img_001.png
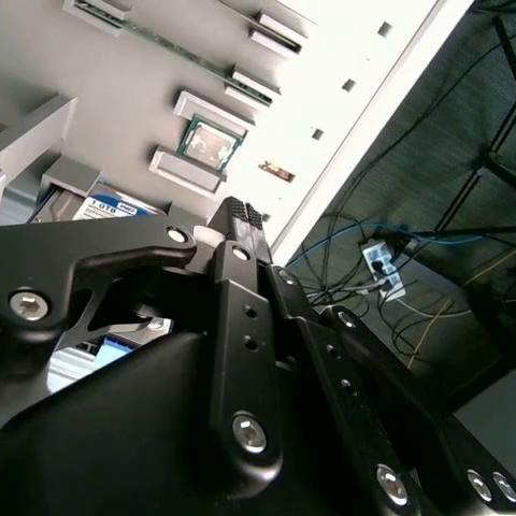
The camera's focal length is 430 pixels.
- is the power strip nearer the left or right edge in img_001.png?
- Right
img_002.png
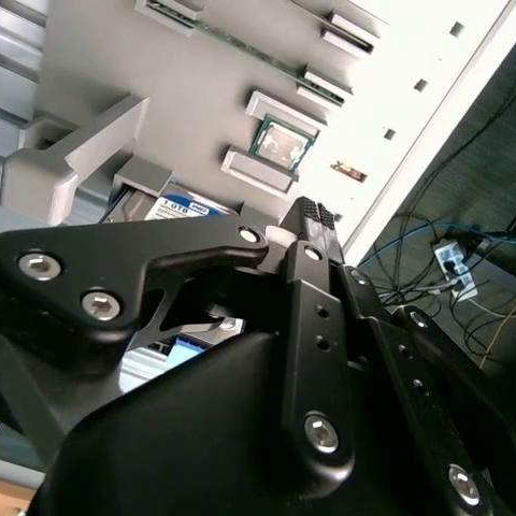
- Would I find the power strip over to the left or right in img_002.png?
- Right
